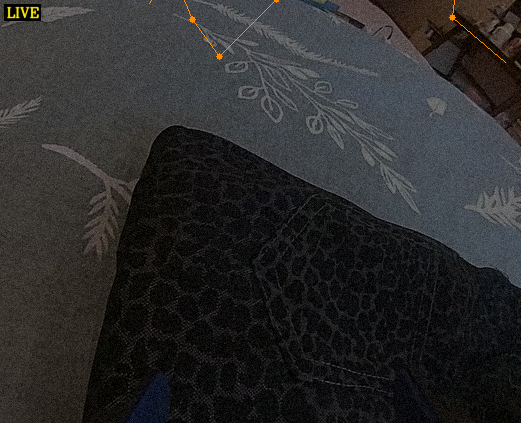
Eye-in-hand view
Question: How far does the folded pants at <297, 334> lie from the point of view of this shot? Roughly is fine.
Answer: The estimated depth of the folded pants at <297, 334> from the camera is 15 centimeters.

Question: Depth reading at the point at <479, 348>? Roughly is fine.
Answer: The point at <479, 348> sits 19 centimeters from the camera.

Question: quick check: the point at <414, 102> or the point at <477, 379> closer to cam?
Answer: In this photo, of the point at <414, 102> and the point at <477, 379>, the one closer to the camera is the point at <477, 379>.

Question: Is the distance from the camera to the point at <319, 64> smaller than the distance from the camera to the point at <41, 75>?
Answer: No.

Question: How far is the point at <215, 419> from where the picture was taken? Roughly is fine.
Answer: As far as I can tell, the point at <215, 419> is 12 centimeters from the camera.

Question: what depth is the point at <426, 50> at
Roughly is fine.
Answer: The point at <426, 50> has a depth from the camera of 310 centimeters.

